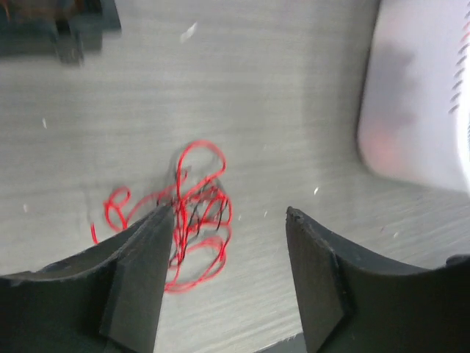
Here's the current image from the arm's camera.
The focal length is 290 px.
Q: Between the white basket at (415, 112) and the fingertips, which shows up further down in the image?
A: the fingertips
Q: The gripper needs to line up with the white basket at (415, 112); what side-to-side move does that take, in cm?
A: right by 19.6 cm
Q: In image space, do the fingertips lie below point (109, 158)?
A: yes
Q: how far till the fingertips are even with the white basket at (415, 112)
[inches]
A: about 6.5 in
